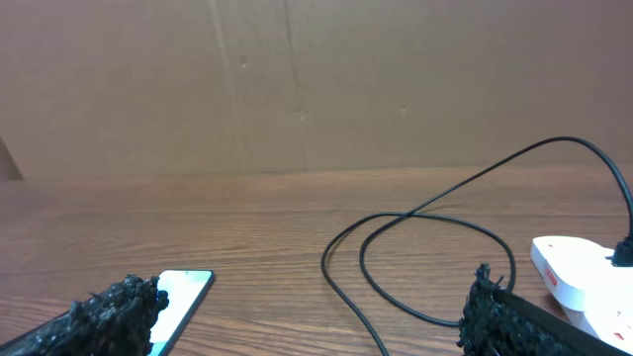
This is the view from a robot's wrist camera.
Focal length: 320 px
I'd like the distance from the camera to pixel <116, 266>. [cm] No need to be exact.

45 cm

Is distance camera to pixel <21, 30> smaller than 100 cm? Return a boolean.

true

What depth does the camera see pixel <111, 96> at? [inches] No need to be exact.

28 in

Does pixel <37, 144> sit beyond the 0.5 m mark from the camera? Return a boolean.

true

